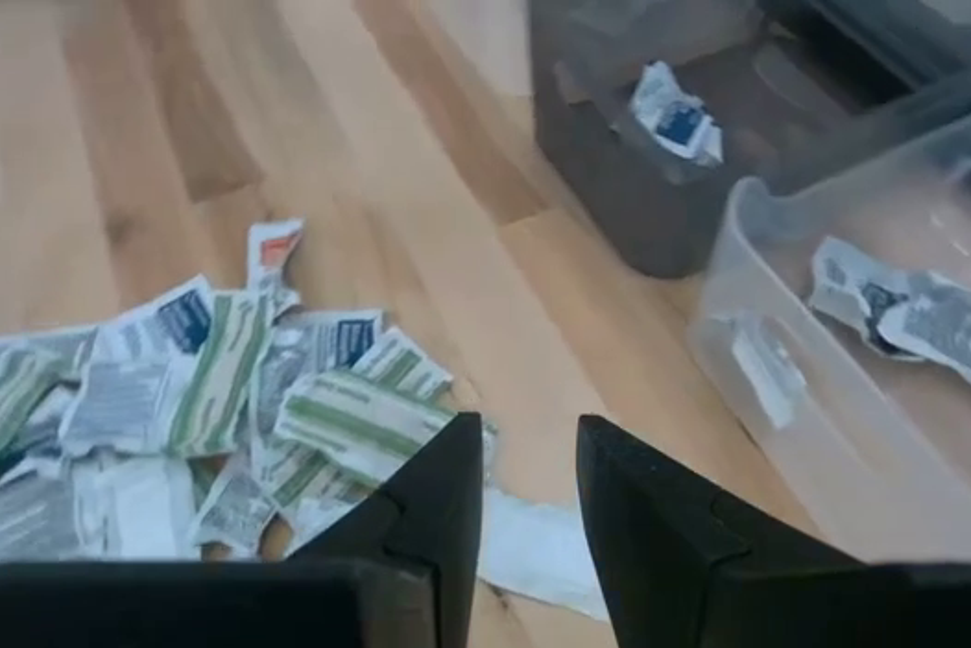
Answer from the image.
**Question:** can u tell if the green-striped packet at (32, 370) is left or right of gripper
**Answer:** left

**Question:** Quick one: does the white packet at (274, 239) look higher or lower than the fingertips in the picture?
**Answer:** higher

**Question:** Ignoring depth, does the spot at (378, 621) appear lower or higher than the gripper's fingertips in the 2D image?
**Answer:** lower

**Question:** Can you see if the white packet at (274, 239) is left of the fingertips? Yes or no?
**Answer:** yes

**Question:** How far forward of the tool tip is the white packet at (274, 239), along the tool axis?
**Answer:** 7.5 inches

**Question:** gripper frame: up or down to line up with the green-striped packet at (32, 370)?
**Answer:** down

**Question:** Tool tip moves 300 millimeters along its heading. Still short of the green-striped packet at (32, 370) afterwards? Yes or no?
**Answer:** no

